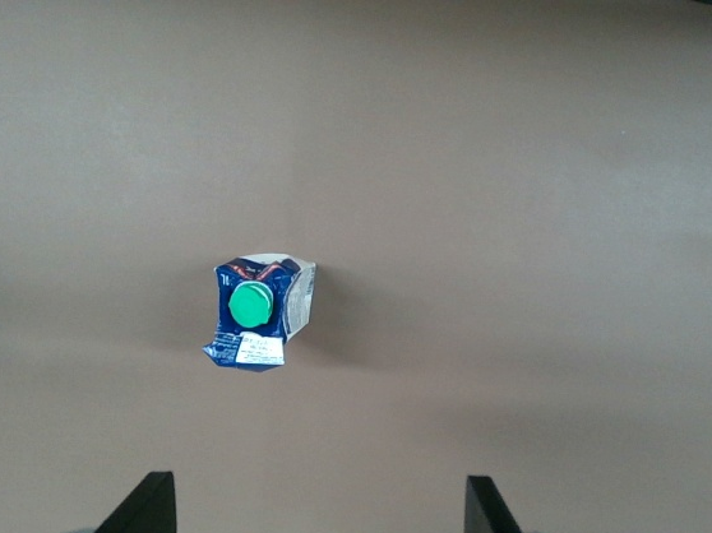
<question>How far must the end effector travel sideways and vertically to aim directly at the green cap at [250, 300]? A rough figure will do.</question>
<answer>Left 0.06 m, up 0.04 m</answer>
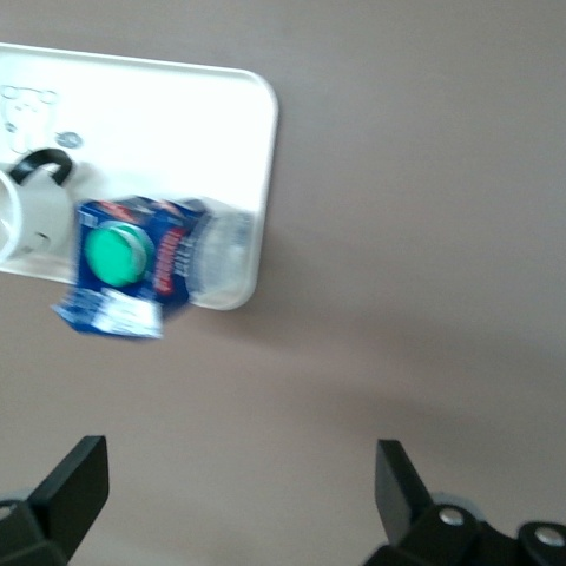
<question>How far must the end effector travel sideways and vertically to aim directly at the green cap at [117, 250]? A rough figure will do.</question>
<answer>Left 0.07 m, up 0.07 m</answer>
